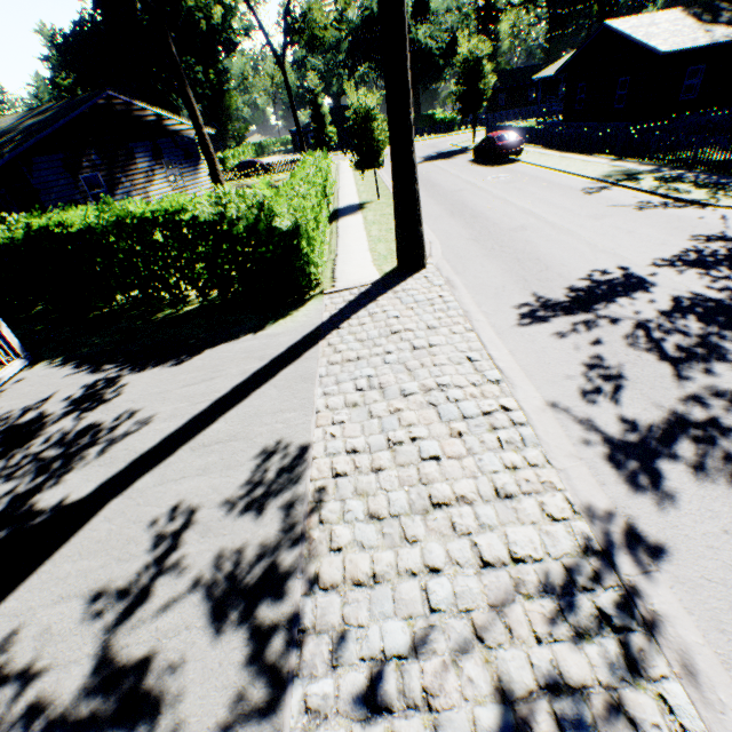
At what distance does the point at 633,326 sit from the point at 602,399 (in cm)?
244

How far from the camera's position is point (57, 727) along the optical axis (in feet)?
10.5

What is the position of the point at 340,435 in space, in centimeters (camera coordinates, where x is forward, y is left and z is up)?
(565, 40, -107)

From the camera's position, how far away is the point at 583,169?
61.3ft

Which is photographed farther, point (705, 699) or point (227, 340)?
point (227, 340)

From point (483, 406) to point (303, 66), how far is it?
316 feet

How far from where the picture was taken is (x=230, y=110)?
68188 millimetres

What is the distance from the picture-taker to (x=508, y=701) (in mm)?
2893

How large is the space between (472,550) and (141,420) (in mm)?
6068

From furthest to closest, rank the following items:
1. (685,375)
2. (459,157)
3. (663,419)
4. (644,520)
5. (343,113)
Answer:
(343,113) > (459,157) > (685,375) > (663,419) > (644,520)

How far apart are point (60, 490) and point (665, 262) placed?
13.2 metres

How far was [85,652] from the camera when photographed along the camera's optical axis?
145 inches

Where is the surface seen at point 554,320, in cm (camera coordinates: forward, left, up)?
(747, -384, 92)

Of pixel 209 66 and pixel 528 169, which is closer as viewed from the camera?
pixel 528 169

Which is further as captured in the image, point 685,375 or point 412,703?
point 685,375

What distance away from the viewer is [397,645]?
331cm

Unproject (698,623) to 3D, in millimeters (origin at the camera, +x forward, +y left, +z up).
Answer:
(3152, -2862, -2221)

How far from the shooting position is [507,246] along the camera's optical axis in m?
11.4

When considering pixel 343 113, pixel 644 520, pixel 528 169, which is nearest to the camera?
pixel 644 520

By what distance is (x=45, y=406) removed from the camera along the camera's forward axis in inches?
299

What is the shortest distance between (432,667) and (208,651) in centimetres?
213

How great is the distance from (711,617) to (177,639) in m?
4.93

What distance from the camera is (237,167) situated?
41438 millimetres
